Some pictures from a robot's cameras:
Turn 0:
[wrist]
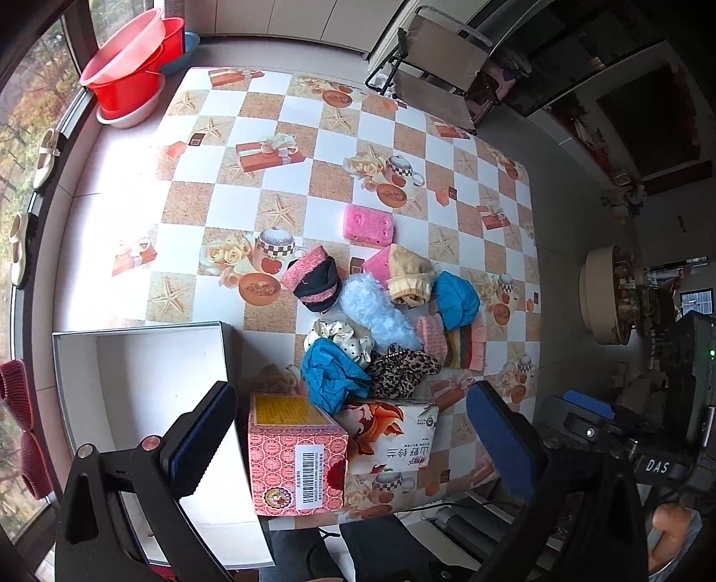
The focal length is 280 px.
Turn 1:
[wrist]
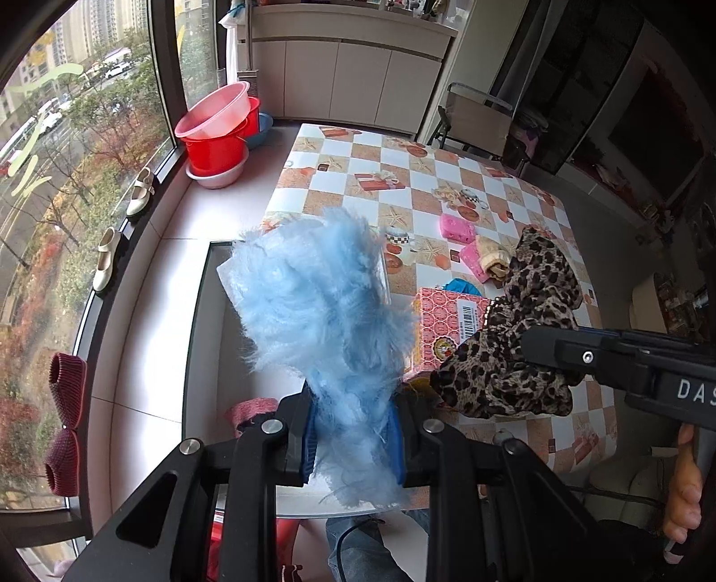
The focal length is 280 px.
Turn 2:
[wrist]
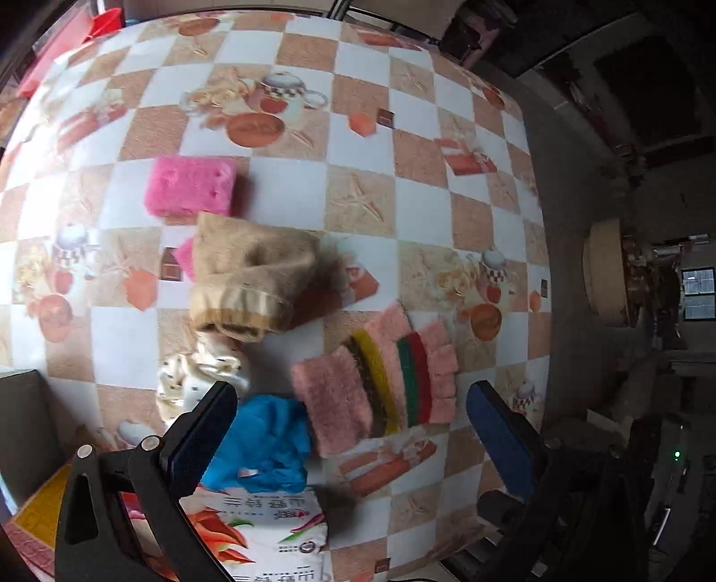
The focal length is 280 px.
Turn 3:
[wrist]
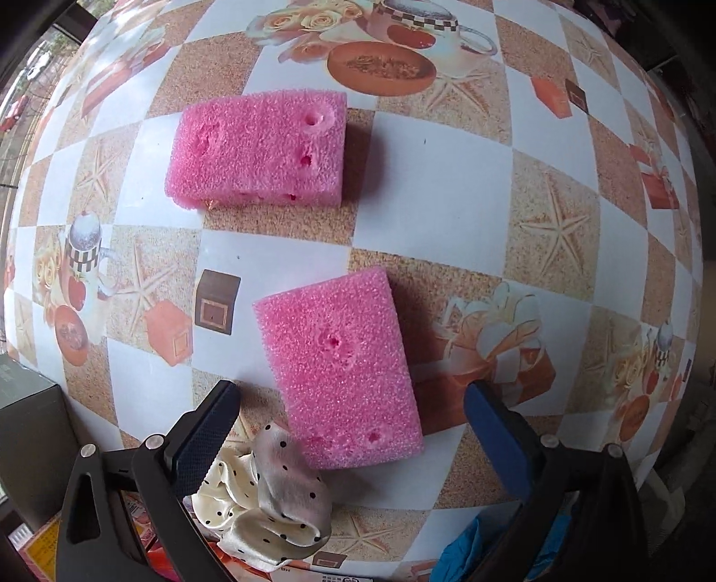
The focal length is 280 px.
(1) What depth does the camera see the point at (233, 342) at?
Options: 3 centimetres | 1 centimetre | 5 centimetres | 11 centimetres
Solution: 11 centimetres
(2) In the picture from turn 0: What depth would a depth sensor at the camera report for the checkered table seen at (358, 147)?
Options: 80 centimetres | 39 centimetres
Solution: 39 centimetres
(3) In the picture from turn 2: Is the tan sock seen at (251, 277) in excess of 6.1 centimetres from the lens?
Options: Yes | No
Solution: Yes
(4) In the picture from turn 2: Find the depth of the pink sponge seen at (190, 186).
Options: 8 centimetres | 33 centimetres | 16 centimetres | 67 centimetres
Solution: 16 centimetres
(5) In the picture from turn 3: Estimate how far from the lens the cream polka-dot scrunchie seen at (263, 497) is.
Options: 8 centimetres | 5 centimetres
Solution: 8 centimetres
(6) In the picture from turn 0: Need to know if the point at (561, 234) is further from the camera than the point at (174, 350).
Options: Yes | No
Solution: Yes
